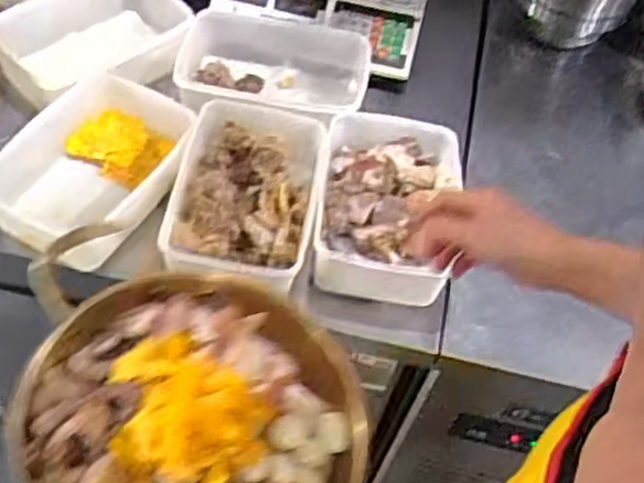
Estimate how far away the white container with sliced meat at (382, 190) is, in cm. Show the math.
Opposite edges: (403, 117), (376, 302)
Actual span ≈ 23.8 cm
Apparent span = sqrt((403 - 376)^2 + (302 - 117)^2) = 187 px
Focal length ≈ 750 px
Depth = focal length * actual span / apparent span = 750 * 23.8 / 187 = 95.5 cm
